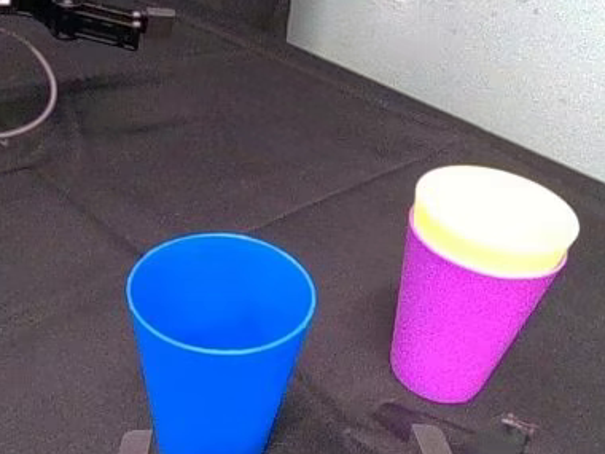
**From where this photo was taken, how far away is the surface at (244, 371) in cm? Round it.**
19 centimetres.

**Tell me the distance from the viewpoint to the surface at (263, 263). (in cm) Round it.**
24 centimetres.

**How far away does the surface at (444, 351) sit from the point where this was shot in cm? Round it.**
27 centimetres.

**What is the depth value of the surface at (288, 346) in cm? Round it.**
20 centimetres.

